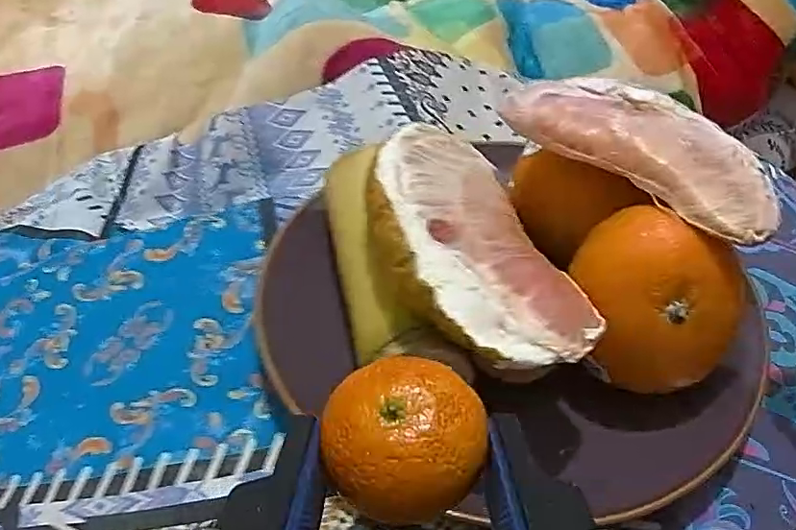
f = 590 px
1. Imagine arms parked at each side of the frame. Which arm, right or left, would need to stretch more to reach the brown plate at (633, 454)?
left
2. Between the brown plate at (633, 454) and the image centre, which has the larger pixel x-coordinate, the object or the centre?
the object
